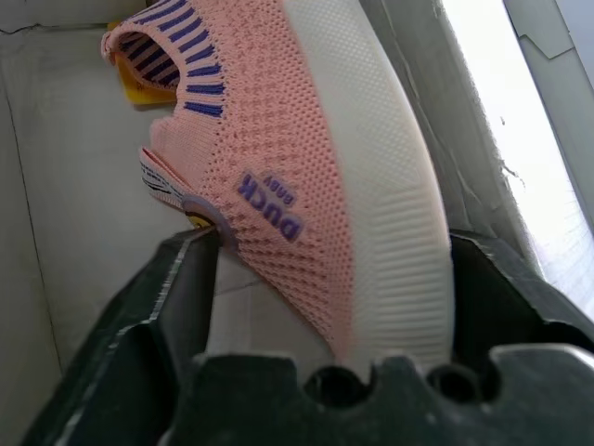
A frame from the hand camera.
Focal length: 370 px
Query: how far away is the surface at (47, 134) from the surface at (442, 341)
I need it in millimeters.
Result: Approx. 142 mm.
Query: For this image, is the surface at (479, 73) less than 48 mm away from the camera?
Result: No.
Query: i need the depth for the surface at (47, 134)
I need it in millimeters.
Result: Approx. 130 mm.
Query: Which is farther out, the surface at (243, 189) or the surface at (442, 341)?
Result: The surface at (243, 189).
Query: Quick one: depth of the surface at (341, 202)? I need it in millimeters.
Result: Approx. 74 mm.
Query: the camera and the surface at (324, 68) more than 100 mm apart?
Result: No.
